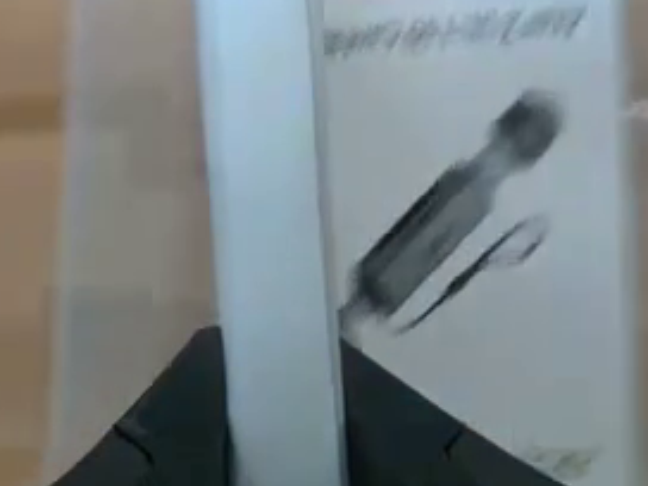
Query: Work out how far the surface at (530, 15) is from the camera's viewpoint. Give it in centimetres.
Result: Around 19.5 cm.
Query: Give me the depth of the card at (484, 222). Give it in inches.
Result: The camera is 7.6 in from the card at (484, 222).
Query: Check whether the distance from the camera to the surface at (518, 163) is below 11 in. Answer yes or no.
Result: yes
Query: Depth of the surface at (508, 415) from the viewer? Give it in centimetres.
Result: Roughly 19.2 cm from the viewpoint.
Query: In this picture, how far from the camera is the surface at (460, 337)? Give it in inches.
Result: Maybe 7.6 in.
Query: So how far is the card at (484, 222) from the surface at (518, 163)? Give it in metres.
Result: Roughly 0.016 m.
